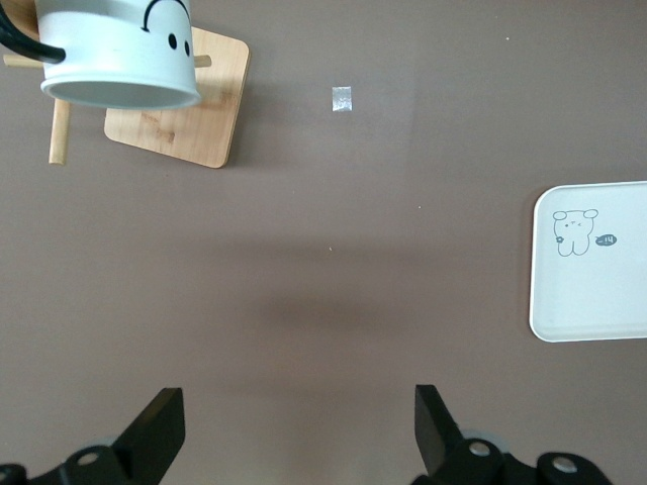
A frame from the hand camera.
### Straight-line distance, the point at (x=432, y=438) to the cup seen at (x=121, y=51)? Tell me briefly.
Around 24.7 cm.

### Kindly provide the distance between the point at (x=523, y=266) and the point at (x=65, y=101). Tell me briefly.
Close to 53.8 cm.

### So how far away from us is the point at (x=316, y=141) in this picture? Tell me briefly.
Looks like 50.8 cm.

### what depth is the cup seen at (x=121, y=51) at
Tell me briefly.
Its depth is about 22.0 cm.

### What depth would a depth sensor at the camera report for the point at (x=65, y=101)? Tell me briefly.
Maybe 26.5 cm.

